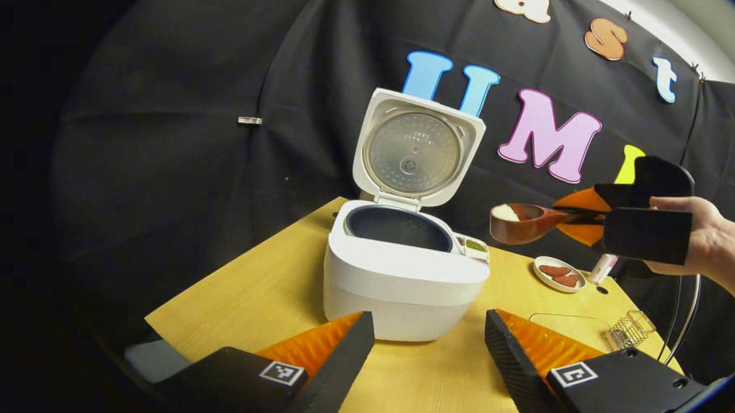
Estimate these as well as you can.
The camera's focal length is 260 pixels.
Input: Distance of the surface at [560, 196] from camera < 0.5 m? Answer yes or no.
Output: No
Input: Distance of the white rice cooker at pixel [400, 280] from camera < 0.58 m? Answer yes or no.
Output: Yes
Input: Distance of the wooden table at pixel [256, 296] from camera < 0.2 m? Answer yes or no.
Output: No
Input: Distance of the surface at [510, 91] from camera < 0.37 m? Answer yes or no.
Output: No
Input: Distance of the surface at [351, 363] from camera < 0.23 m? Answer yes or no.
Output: Yes
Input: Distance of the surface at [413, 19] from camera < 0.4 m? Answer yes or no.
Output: No
